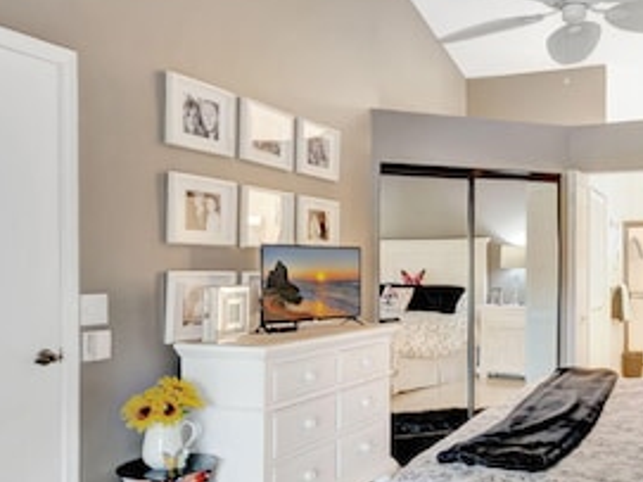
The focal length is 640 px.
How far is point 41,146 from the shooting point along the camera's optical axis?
2764mm

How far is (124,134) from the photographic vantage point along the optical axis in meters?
3.08

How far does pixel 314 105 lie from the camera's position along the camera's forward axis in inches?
167

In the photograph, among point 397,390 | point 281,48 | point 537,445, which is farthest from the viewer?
point 397,390

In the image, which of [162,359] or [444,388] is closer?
[162,359]

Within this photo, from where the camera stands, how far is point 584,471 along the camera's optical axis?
4.87 feet

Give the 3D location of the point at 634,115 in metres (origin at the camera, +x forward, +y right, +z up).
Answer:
(7.22, 3.80, 1.55)

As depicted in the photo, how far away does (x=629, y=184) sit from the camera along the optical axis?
7.29 meters

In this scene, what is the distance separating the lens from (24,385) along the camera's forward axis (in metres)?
2.69

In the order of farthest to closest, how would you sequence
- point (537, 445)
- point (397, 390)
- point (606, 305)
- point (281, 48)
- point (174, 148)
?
point (606, 305)
point (397, 390)
point (281, 48)
point (174, 148)
point (537, 445)

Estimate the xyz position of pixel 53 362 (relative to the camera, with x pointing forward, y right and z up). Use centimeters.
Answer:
(277, -96, -47)

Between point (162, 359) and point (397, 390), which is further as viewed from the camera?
point (397, 390)

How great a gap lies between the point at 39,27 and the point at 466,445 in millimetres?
2230

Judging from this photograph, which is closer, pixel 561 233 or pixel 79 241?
pixel 79 241

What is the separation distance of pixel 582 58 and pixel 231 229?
1.98 meters

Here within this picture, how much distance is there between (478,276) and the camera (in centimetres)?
488

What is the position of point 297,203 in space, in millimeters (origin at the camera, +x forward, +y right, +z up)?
(4009, -90, 215)

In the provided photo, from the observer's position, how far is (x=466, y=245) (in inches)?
193

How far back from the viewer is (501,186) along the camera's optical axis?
16.4 ft

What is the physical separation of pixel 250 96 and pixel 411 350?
2.13 m

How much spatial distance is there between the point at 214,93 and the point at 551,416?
92.2 inches

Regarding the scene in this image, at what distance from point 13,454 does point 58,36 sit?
1575mm

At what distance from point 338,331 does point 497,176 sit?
2.27 m
